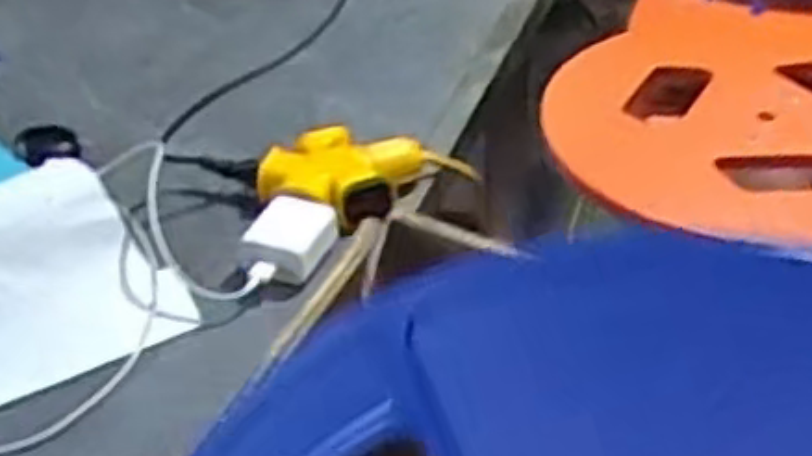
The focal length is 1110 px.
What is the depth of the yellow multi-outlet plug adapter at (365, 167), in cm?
79.5
